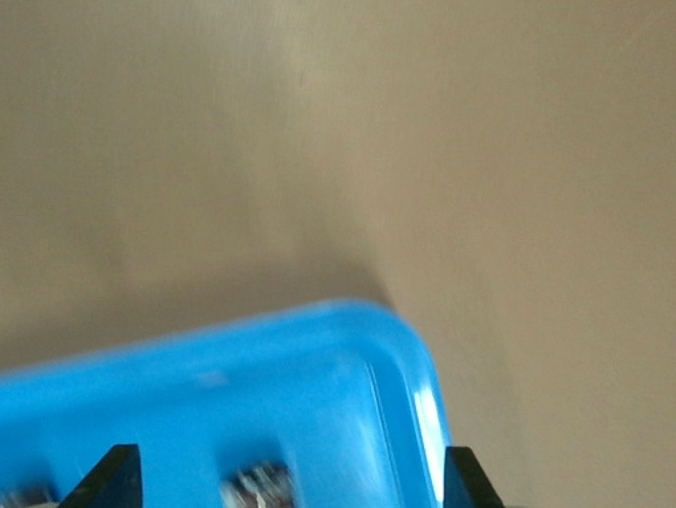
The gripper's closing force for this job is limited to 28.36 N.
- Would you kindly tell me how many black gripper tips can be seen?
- Two black gripper tips can be seen.
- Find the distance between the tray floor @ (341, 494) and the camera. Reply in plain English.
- 23.1 cm or so.
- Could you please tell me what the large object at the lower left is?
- A blue tray
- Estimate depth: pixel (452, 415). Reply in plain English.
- Close to 23.7 cm.
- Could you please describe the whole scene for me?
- A bright blue tray with a rounded corner sits on a plain tan surface, with its corner showing in the lower part of the view. Blurry dark and silvery items are partly visible in it at the bottom edge, and two black gripper tips reach in from below. The rest of the view is mostly empty surface.
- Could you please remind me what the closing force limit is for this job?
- The closing force limit is 28.36 N.
